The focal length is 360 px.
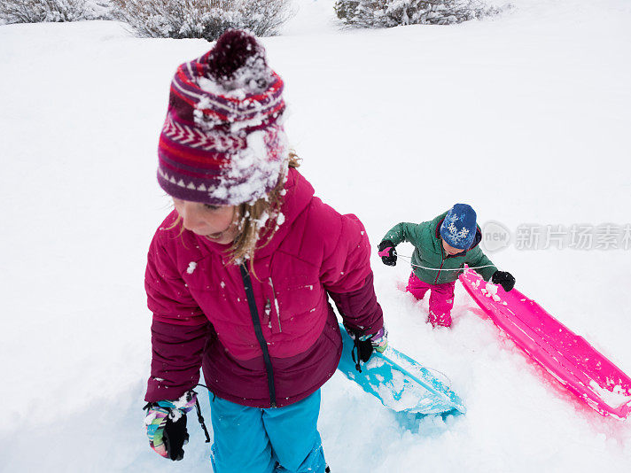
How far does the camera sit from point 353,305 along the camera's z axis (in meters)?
1.45

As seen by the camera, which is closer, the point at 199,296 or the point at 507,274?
the point at 199,296

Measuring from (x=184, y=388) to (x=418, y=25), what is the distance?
7533mm

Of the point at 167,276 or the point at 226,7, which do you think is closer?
the point at 167,276

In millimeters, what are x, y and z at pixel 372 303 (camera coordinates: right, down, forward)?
(238, 280, 1512)

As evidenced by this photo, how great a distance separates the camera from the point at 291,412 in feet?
4.95

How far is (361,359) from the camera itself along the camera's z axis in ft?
5.57

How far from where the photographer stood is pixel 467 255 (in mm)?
2419

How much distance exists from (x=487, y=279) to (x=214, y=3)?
634 centimetres

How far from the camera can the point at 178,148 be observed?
0.83m

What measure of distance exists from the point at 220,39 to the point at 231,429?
142 centimetres

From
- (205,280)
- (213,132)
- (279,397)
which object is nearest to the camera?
(213,132)

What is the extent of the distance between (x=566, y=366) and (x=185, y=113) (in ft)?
8.89

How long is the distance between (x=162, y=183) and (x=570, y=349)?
108 inches

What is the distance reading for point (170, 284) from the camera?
1.19 m

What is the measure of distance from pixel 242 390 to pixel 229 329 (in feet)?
1.07

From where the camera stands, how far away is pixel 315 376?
4.83 feet

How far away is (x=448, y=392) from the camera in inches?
79.4

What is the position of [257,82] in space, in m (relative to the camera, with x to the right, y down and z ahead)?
(-0.13, -0.33, 0.79)

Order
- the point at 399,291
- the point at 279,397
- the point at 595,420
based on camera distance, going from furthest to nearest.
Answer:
the point at 399,291
the point at 595,420
the point at 279,397

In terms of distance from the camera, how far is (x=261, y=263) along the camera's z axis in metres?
1.11

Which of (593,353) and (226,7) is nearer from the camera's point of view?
(593,353)

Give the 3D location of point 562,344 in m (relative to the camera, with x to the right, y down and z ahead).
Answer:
(1.70, 0.74, 2.45)
